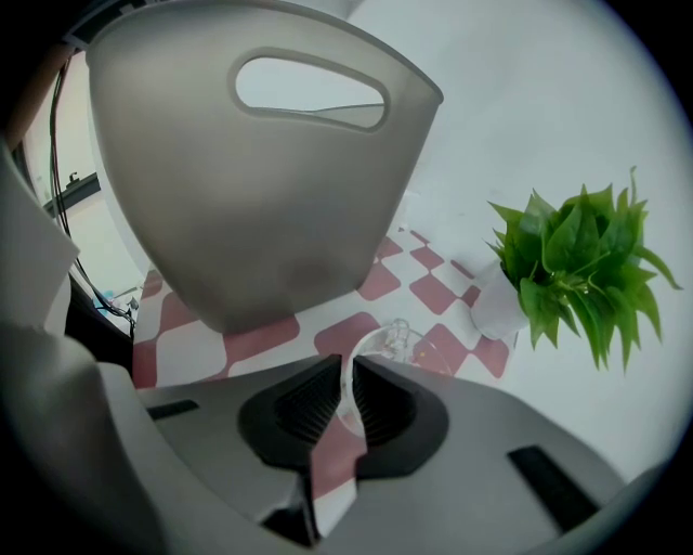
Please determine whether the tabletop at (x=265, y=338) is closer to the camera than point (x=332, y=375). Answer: no
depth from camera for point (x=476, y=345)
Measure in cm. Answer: around 21.0cm
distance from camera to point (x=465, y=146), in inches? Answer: around 10.6in
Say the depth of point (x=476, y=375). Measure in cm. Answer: around 17.2cm
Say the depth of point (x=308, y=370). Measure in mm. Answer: around 76mm
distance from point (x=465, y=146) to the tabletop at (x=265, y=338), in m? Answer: around 0.520m
